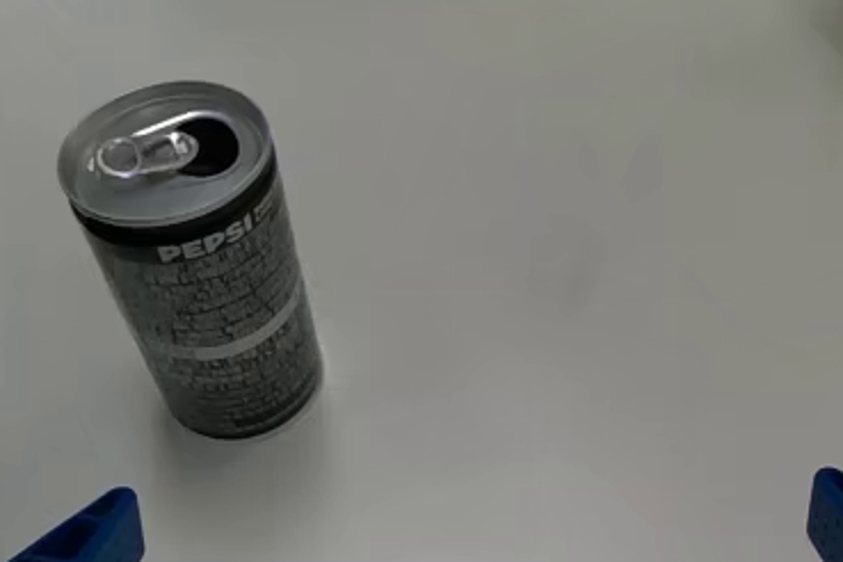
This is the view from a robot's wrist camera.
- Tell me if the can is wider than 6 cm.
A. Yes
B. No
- B
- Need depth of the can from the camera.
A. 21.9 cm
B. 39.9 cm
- A
